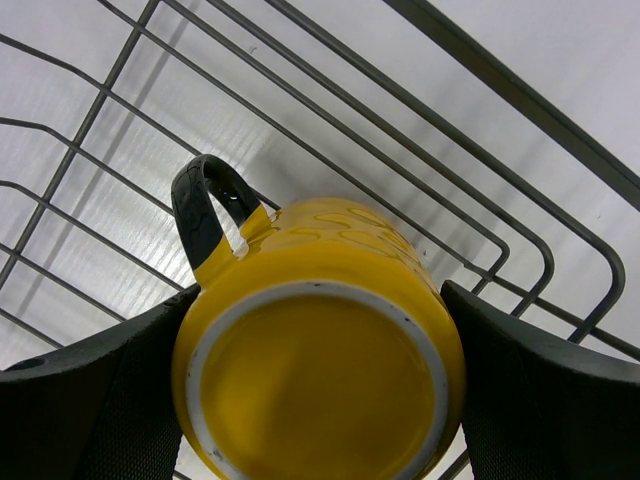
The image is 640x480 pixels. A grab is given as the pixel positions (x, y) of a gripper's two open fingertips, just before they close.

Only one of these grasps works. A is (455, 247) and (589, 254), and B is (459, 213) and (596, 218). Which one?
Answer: A

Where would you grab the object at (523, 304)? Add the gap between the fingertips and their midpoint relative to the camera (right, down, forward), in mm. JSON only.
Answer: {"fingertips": [[478, 248], [566, 253]], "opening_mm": 43, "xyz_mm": [94, 4, 186]}

